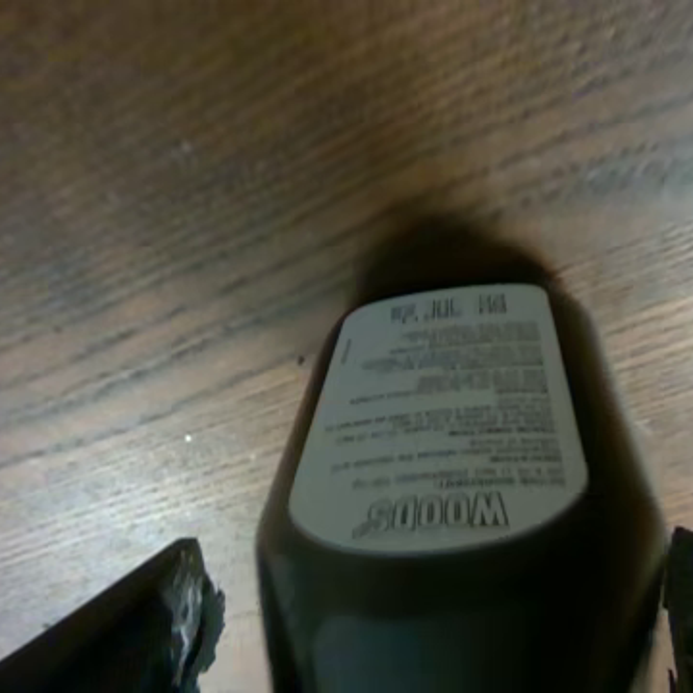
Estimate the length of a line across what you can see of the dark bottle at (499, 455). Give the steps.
Real span ≈ 4.8 cm
Edges: (283, 457), (633, 454)
Apparent span = √((633 − 283)² + (457 − 454)²) = 350 px
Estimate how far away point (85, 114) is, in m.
0.107
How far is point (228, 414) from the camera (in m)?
0.141
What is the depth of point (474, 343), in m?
0.097
